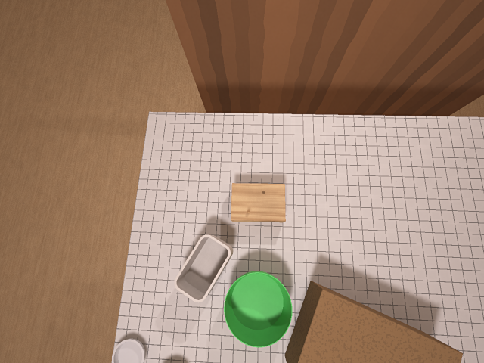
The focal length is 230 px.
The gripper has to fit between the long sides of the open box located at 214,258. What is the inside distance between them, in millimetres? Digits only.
49
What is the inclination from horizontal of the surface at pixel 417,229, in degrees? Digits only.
0
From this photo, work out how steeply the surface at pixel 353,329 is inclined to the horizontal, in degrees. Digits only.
0
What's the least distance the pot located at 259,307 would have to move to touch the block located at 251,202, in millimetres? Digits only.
80
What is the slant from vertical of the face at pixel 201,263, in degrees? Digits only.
90
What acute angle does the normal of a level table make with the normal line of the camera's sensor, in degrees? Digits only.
14
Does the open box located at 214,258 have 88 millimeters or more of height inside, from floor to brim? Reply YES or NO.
NO.
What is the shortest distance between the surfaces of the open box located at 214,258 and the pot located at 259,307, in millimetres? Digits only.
24
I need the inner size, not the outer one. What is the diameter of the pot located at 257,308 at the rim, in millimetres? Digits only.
100
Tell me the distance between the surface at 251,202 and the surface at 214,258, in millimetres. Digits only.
119
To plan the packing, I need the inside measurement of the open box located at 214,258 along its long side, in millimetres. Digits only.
87
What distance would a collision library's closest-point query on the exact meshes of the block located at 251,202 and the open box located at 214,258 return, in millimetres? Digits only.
38
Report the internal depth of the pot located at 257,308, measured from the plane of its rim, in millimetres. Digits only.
44
